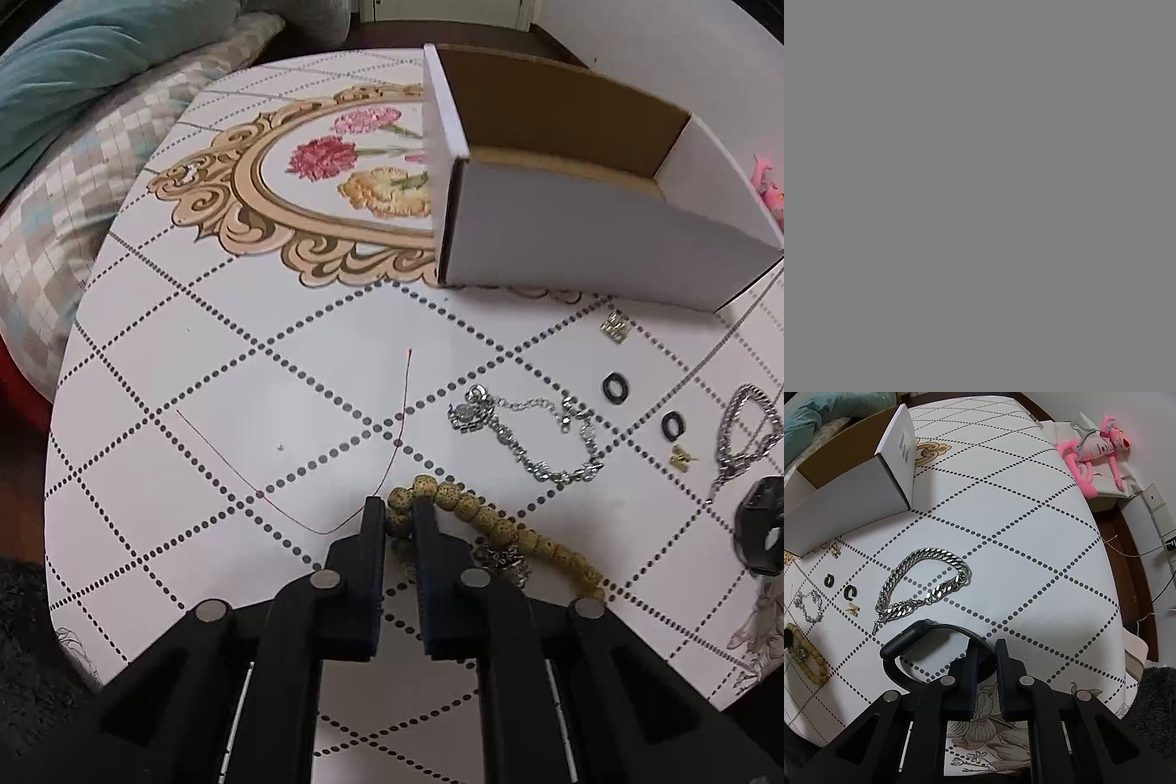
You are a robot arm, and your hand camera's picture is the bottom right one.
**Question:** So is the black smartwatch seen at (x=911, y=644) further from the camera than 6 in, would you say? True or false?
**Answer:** false

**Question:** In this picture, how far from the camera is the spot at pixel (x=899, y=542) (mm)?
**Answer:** 148

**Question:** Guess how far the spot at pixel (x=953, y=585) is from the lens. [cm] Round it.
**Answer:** 14

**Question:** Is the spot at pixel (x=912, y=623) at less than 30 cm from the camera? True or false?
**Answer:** true

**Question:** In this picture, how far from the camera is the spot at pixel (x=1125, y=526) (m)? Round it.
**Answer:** 0.54

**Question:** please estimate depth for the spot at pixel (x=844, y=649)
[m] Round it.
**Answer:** 0.13

